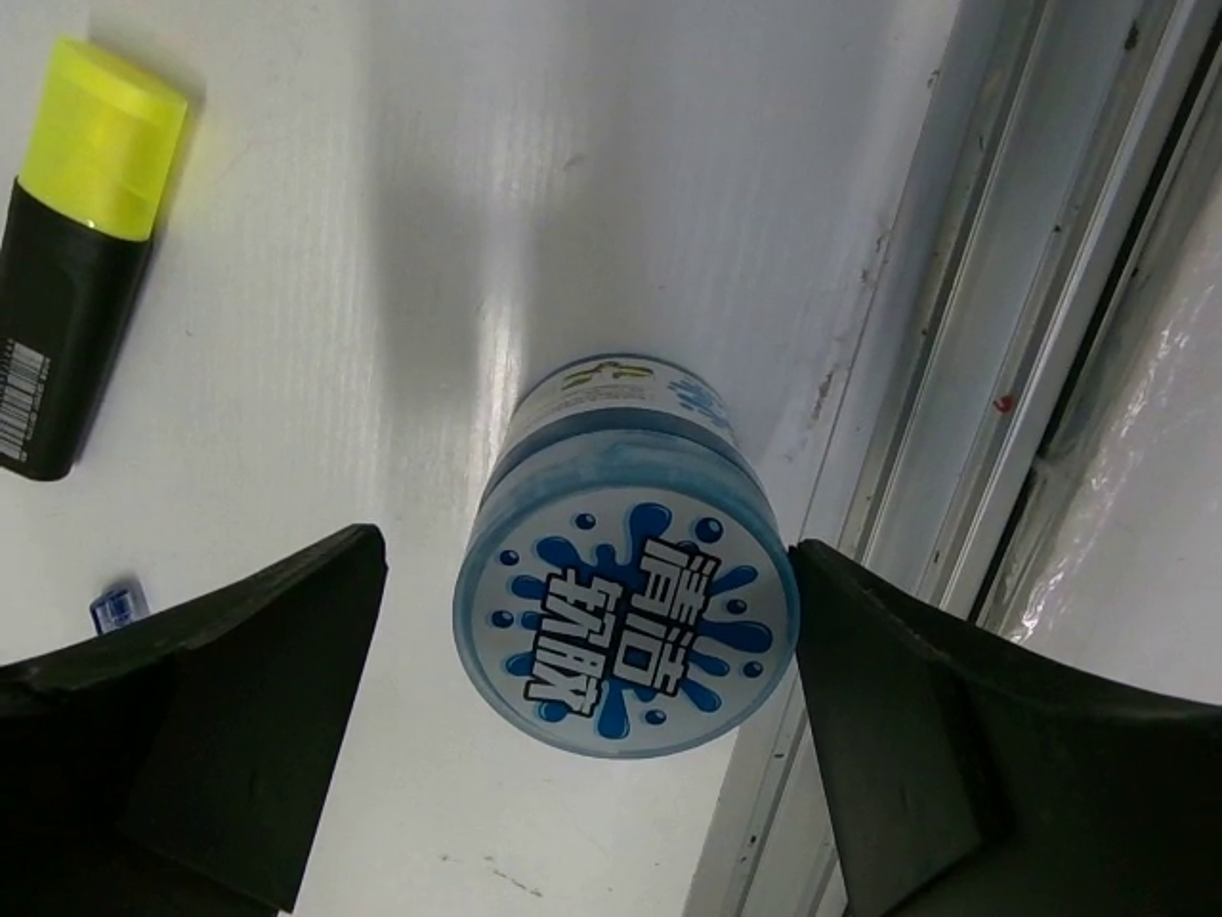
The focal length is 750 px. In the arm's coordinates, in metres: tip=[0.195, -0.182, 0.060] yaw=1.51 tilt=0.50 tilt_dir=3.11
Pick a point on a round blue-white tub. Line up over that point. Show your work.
Round blue-white tub: at (629, 612)
Going straight down, the gripper lands at: (580, 549)
Offset right in the picture ≈ 0.009 m
Offset up in the picture ≈ -0.004 m
Picture right, in the arm's axes = (cos(yaw), sin(yaw)) = (cos(1.51), sin(1.51)) = (0.061, 0.998)
Picture up, in the arm's axes = (-sin(yaw), cos(yaw)) = (-0.998, 0.061)
Move = offset right · picture right + offset up · picture up = 0.009 · (0.061, 0.998) + (-0.004) · (-0.998, 0.061) = (0.005, 0.009) m
Target = tip + move = (0.195, -0.182) + (0.005, 0.009) = (0.200, -0.173) m
Distance to move = √(0.005² + 0.009²) = 0.010 m
Lined up to begin with (within 0.02 m)? 0.010 < 0.02, so yes
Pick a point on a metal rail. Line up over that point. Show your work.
Metal rail: at (993, 383)
Going straight down, the gripper lands at: (580, 549)
Offset right in the picture ≈ 0.106 m
Offset up in the picture ≈ 0.017 m
Picture right, in the arm's axes = (cos(yaw), sin(yaw)) = (cos(1.51), sin(1.51)) = (0.061, 0.998)
Picture up, in the arm's axes = (-sin(yaw), cos(yaw)) = (-0.998, 0.061)
Move = offset right · picture right + offset up · picture up = 0.106 · (0.061, 0.998) + 0.017 · (-0.998, 0.061) = (-0.011, 0.107) m
Target = tip + move = (0.195, -0.182) + (-0.011, 0.107) = (0.184, -0.075) m
Distance to move = √((-0.011)² + 0.107²) = 0.108 m
Lined up to begin with (within 0.02 m)? 0.108 ≥ 0.02, so no
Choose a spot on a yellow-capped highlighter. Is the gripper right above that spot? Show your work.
Yellow-capped highlighter: at (77, 344)
Going straight down, the gripper lands at: (580, 549)
Offset right in the picture ≈ -0.120 m
Offset up in the picture ≈ 0.032 m
Picture right, in the arm's axes = (cos(yaw), sin(yaw)) = (cos(1.51), sin(1.51)) = (0.061, 0.998)
Picture up, in the arm's axes = (-sin(yaw), cos(yaw)) = (-0.998, 0.061)
Move = offset right · picture right + offset up · picture up = -0.120 · (0.061, 0.998) + 0.032 · (-0.998, 0.061) = (-0.039, -0.118) m
Target = tip + move = (0.195, -0.182) + (-0.039, -0.118) = (0.156, -0.300) m
Distance to move = √((-0.039)² + (-0.118)²) = 0.124 m
Lined up (within 0.02 m)? 0.124 ≥ 0.02, so no
